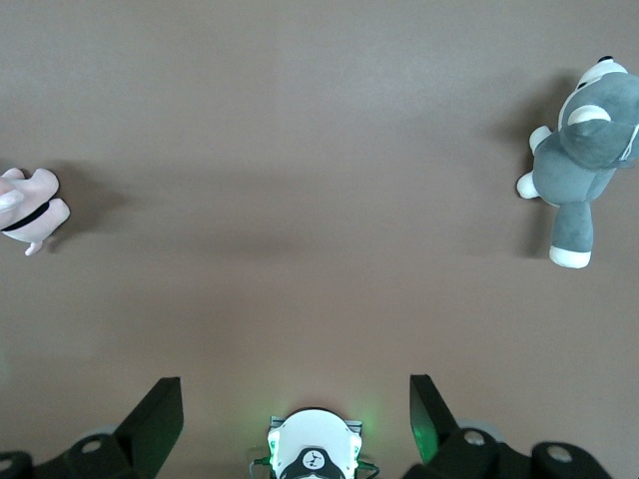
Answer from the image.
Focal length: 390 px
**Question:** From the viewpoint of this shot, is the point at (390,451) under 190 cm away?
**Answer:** Yes.

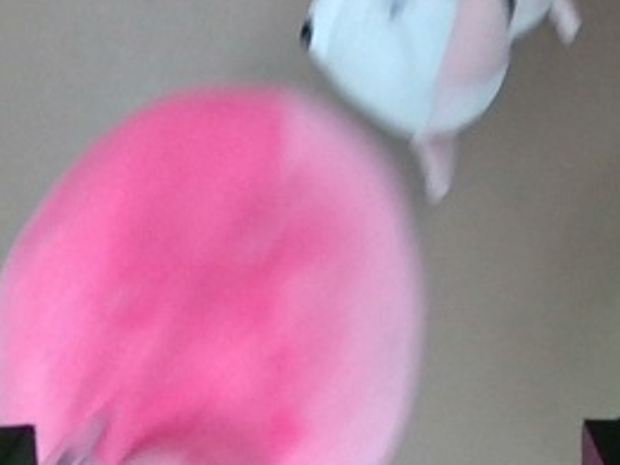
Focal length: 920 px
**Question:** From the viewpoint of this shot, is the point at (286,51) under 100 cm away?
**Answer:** Yes.

